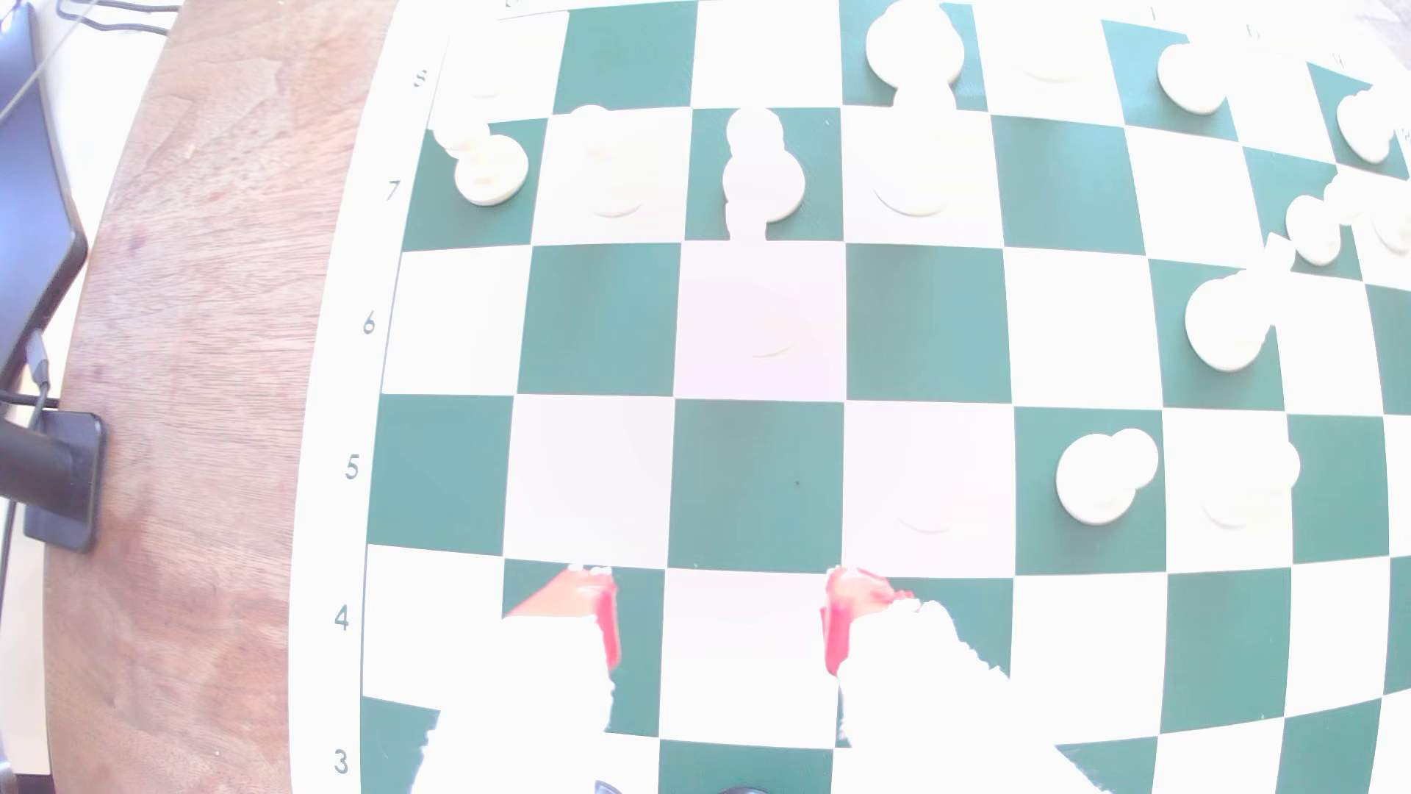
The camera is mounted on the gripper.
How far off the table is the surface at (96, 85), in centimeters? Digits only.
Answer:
0.0
